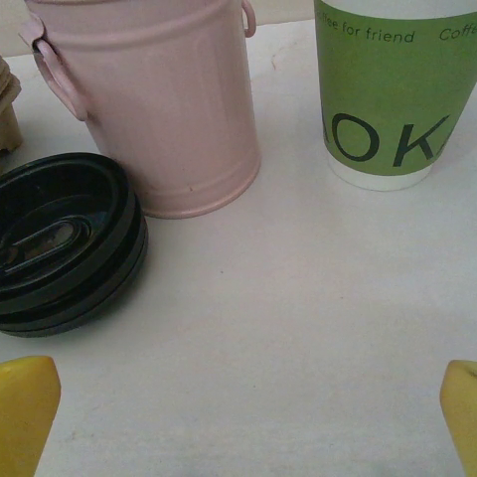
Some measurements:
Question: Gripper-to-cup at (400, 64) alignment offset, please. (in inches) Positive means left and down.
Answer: [-2.3, -2.6]

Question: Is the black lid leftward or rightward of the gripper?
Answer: left

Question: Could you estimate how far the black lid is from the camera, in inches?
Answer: 7.3

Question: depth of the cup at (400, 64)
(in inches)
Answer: 6.0

